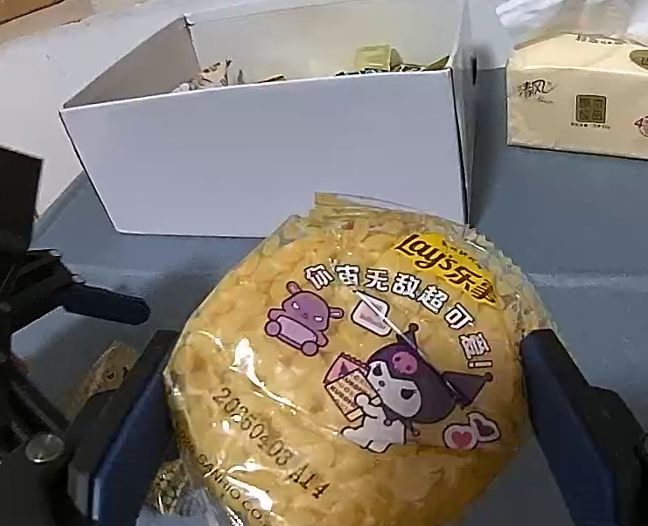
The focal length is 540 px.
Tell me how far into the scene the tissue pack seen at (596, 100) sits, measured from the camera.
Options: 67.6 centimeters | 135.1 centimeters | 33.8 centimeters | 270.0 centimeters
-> 33.8 centimeters
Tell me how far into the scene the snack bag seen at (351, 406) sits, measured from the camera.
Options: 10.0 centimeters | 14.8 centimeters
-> 10.0 centimeters
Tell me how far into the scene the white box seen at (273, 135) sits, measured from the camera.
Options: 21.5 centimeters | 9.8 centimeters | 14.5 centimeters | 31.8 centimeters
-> 31.8 centimeters
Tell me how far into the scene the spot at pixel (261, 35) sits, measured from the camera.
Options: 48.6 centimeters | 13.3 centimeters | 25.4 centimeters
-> 48.6 centimeters
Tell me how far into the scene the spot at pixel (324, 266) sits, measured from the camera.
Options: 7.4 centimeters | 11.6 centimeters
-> 11.6 centimeters
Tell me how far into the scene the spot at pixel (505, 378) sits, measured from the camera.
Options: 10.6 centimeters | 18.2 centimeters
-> 10.6 centimeters
